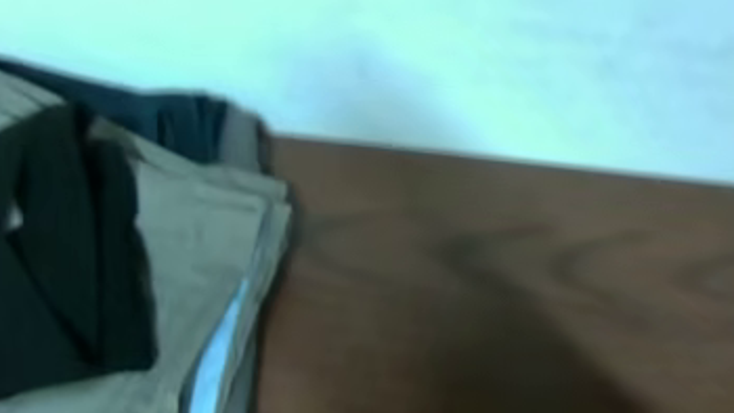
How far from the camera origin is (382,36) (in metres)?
0.47

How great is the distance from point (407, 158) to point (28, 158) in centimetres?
28.2

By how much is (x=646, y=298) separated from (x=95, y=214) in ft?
1.29

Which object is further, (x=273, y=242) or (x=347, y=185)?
(x=347, y=185)

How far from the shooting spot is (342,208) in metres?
0.55

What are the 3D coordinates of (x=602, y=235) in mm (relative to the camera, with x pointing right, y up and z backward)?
(197, -24, -546)

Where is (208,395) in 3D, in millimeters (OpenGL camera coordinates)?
(-92, -113, -414)

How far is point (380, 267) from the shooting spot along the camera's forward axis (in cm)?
52.2

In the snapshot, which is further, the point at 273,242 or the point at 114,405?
the point at 273,242

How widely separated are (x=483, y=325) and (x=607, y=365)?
0.10m

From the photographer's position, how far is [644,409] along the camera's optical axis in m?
0.46

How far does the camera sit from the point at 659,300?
0.51m

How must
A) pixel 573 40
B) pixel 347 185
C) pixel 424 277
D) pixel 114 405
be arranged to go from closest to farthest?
pixel 114 405 → pixel 573 40 → pixel 424 277 → pixel 347 185

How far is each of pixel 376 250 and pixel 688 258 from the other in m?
0.26

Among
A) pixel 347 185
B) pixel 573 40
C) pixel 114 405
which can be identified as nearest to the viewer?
pixel 114 405

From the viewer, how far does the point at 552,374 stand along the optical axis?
0.47 meters

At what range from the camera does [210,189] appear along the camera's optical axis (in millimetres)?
466

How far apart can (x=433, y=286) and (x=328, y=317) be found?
82mm

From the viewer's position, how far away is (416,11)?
45.3cm

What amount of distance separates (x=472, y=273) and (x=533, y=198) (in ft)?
0.31

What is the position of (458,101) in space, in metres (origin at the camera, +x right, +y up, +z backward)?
(0.070, 0.079, -0.518)

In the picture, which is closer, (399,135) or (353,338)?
(353,338)

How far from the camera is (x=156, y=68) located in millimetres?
523
